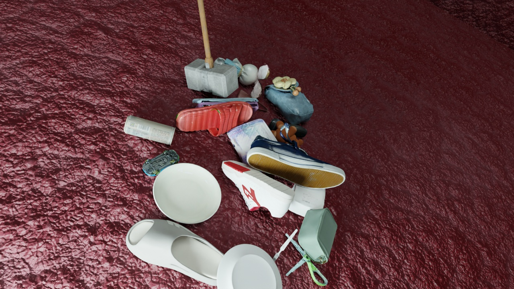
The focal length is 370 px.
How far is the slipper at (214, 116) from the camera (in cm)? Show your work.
Edges: (176, 126), (252, 112)
Actual span across the line of sight ≈ 24.0 cm
Span in the image = √((252 − 176)² + (126 − 112)²) = 77 px
Distance from the camera = focal length × actual span / span in the image = 370 × 24.0 / 77 = 115.3 cm
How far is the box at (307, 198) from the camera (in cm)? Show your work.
Edges: (291, 201), (323, 206)
Actual span across the line of sight ≈ 9.8 cm
Span in the image = √((323 − 291)² + (206 − 201)²) = 32 px
Distance from the camera = focal length × actual span / span in the image = 370 × 9.8 / 32 = 113.3 cm
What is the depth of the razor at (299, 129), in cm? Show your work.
Edges: (269, 123), (306, 133)
Actual span across the line of sight ≈ 13.2 cm
Span in the image = √((306 − 269)² + (133 − 123)²) = 38 px
Distance from the camera = focal length × actual span / span in the image = 370 × 13.2 / 38 = 128.5 cm
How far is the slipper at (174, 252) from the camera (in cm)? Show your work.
Edges: (128, 231), (219, 263)
Actual span across the line of sight ≈ 22.9 cm
Span in the image = √((219 − 128)² + (263 − 231)²) = 96 px
Distance from the camera = focal length × actual span / span in the image = 370 × 22.9 / 96 = 88.3 cm
